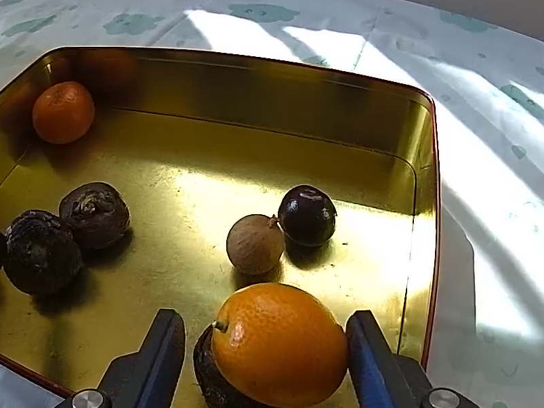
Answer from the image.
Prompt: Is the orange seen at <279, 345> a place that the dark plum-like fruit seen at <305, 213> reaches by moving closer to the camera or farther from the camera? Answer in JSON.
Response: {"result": "closer"}

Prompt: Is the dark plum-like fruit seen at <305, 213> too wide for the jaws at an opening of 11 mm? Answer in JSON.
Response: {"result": true}

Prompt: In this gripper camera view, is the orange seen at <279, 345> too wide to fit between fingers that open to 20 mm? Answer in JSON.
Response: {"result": true}

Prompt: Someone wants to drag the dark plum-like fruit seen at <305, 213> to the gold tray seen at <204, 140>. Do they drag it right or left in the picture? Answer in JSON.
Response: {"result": "left"}

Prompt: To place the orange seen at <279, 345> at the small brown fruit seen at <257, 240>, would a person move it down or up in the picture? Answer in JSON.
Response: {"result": "up"}

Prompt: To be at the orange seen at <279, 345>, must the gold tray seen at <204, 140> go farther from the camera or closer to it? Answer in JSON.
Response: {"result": "closer"}

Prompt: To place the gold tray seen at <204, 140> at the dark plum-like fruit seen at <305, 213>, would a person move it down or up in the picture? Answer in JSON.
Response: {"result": "down"}

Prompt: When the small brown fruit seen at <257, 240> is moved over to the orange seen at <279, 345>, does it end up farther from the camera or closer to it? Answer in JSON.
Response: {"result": "closer"}

